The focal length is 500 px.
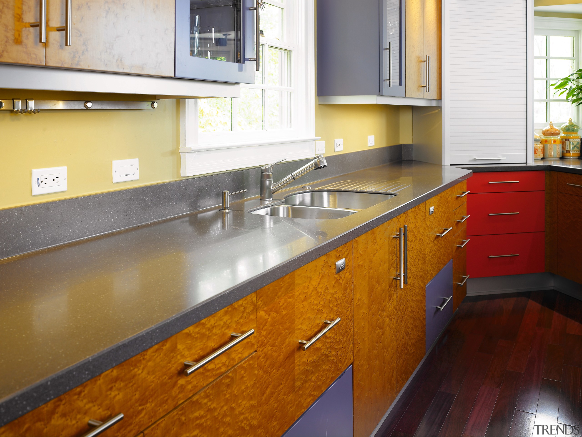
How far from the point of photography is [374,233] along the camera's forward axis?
1791 mm

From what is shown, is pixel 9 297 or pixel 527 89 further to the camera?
pixel 527 89

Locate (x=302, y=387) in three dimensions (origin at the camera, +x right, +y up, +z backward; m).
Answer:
(0.03, -0.46, -1.34)

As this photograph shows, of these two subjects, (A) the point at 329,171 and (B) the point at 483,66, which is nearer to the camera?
(A) the point at 329,171

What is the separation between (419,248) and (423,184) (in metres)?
0.49

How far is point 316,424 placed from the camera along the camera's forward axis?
4.67 feet

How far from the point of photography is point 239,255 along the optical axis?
1.28 metres

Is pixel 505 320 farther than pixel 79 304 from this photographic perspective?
Yes

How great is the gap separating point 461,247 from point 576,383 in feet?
3.36

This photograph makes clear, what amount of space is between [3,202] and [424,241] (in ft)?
5.76

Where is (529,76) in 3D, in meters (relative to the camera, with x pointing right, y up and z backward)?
(1.80, 1.07, -3.74)

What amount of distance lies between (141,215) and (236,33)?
0.67 m

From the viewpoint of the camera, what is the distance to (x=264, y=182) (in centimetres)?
220

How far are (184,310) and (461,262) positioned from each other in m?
2.61

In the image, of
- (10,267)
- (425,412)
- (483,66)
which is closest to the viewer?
(10,267)

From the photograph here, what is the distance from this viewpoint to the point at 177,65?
1289mm

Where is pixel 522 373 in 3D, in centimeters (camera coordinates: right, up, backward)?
(115, -77, -246)

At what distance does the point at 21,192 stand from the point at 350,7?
2116 millimetres

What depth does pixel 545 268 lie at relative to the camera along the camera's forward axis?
12.1 feet

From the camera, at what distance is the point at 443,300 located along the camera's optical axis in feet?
9.11

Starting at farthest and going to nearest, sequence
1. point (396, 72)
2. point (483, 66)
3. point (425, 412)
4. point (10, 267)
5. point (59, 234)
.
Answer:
point (483, 66) → point (396, 72) → point (425, 412) → point (59, 234) → point (10, 267)

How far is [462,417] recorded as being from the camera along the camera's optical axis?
2.12m

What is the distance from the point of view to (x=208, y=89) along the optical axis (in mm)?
1460
